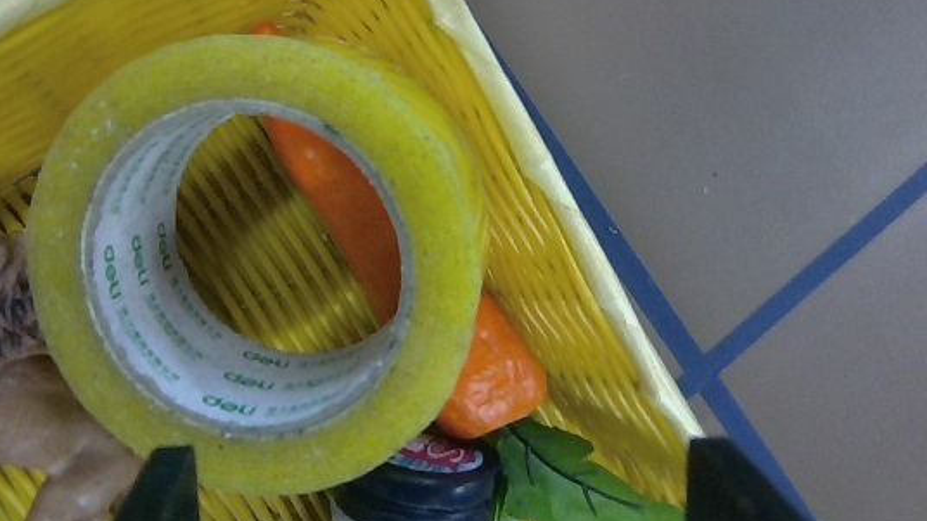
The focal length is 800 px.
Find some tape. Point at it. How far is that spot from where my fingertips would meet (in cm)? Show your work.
Where the fingertips would meet: pixel (436, 461), depth: about 16.0 cm
Tape: pixel (275, 421), depth: about 19.3 cm
Ahead = object depth - fingertip depth = 19.3 - 16.0 = 3.3 cm
Right of the fingertips: about -3.6 cm
Down from the fingertips: about 0.2 cm
Distance = sqrt(ahead^2 + right^2 + down^2) = sqrt(3.3^2 + (-3.6)^2 + 0.2^2) = 4.9 cm
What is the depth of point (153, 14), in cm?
20.7
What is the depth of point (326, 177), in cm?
22.9
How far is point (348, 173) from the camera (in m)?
0.226
